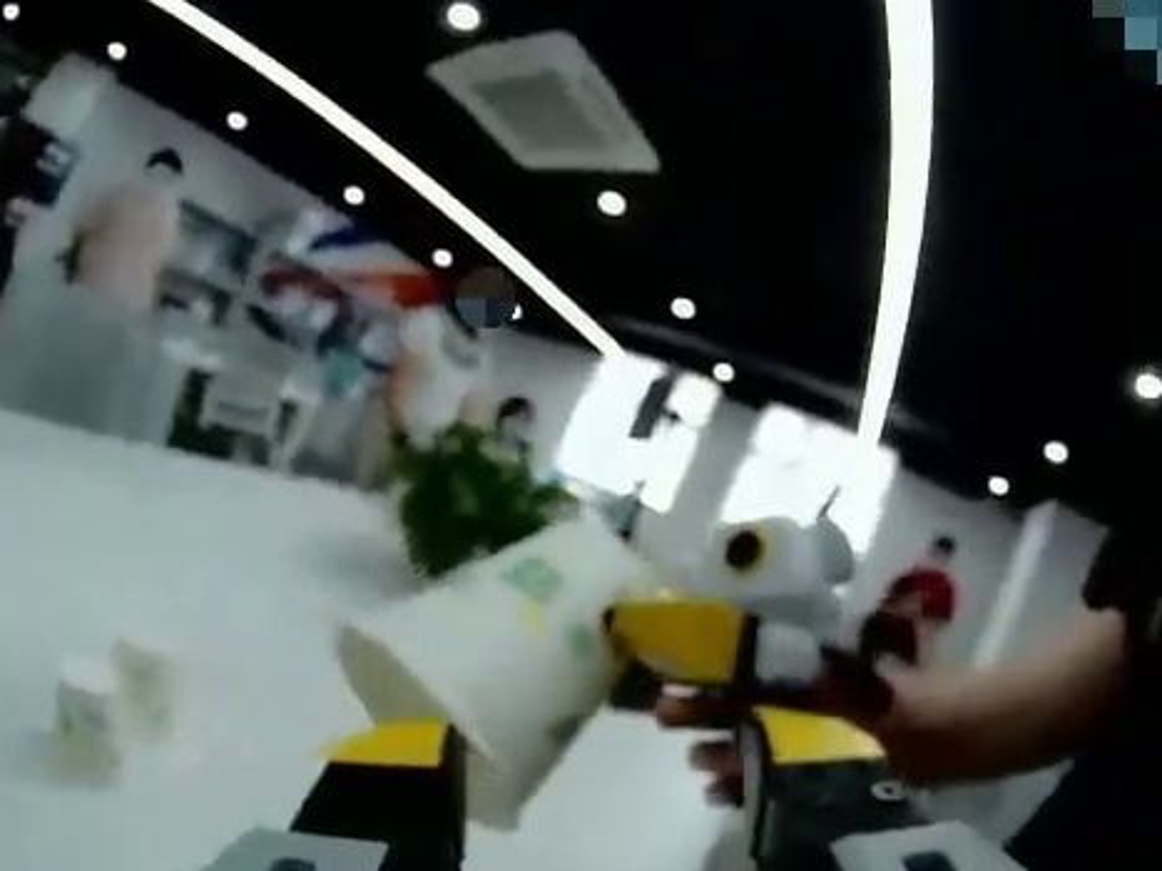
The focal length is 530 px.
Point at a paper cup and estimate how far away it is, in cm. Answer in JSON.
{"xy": [501, 653], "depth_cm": 12.0}
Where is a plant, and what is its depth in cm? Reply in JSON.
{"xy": [474, 501], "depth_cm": 80.3}
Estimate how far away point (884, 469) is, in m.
4.876
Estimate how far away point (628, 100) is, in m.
1.756
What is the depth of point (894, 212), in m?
1.659
